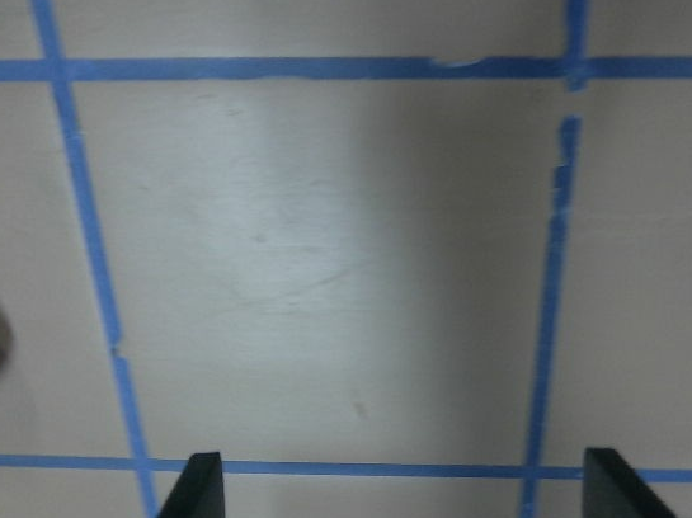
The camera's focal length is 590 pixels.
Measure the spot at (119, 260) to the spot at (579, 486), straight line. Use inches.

12.1 inches.

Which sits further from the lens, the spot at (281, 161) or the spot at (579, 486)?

The spot at (579, 486).

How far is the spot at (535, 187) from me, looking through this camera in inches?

11.3 inches.

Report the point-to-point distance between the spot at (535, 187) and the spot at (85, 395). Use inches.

11.1 inches.

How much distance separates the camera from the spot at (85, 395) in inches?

14.0 inches.

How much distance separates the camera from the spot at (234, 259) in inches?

12.3 inches.

